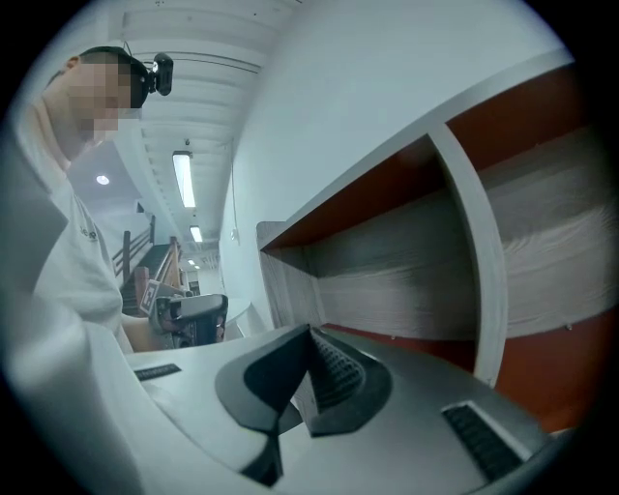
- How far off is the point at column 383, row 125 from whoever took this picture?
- 18.8 centimeters.
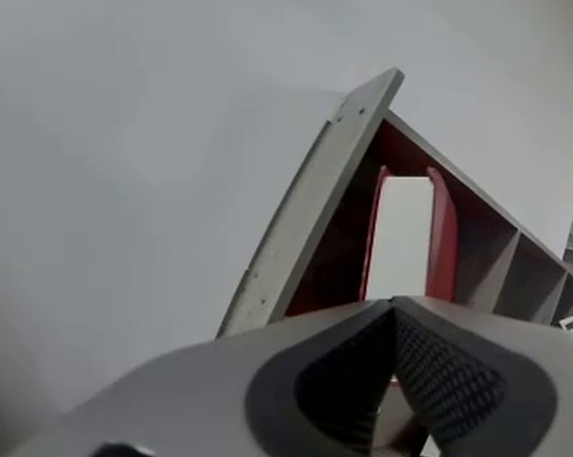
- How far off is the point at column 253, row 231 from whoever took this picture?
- 34.7 centimeters.
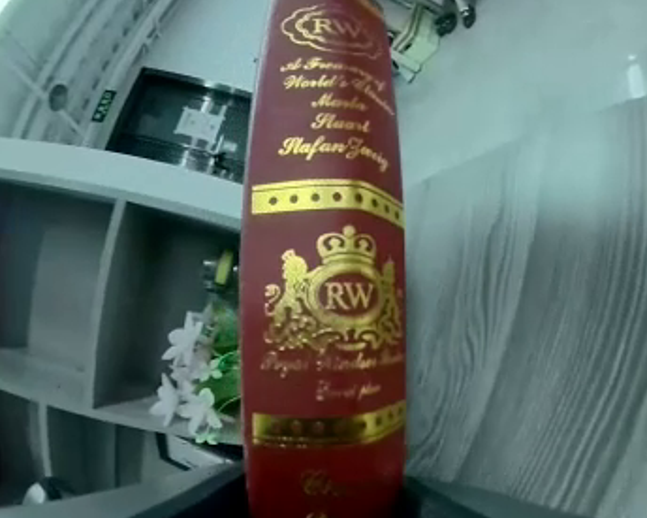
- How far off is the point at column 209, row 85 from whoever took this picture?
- 278.1 centimeters.
